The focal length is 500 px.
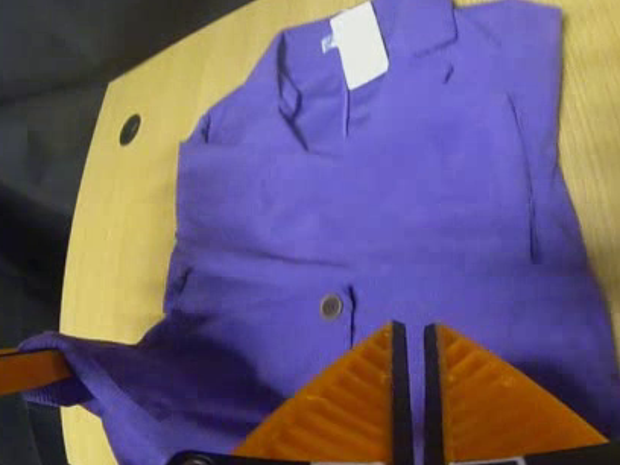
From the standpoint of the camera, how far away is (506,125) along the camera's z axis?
308 mm

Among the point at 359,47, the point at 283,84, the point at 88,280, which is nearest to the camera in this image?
the point at 359,47

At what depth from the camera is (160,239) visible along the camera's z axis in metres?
0.545

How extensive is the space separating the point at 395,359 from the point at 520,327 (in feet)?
0.594

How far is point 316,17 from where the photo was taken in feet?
1.602

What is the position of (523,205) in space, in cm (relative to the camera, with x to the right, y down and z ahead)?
(13.3, -1.5, 28.5)

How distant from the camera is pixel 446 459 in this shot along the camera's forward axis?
0.282ft

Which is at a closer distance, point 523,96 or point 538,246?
point 538,246

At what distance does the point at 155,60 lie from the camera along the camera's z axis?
69.1cm

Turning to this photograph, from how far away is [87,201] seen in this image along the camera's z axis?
69.9cm

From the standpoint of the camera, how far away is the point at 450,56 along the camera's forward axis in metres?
0.355

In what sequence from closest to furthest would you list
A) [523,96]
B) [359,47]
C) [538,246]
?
1. [538,246]
2. [523,96]
3. [359,47]

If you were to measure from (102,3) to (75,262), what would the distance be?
0.412 metres

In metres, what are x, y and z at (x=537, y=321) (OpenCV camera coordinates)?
(0.135, 0.068, 0.273)

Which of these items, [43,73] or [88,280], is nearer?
[88,280]

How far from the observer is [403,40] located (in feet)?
1.278

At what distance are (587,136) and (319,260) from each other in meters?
0.219

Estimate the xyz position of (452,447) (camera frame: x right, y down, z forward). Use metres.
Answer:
(0.026, 0.053, 0.090)

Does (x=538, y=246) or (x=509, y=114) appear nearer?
(x=538, y=246)

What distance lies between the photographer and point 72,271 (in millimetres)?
675

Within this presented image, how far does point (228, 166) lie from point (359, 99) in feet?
0.499

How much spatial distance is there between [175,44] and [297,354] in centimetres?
55.1

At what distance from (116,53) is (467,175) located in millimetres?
608
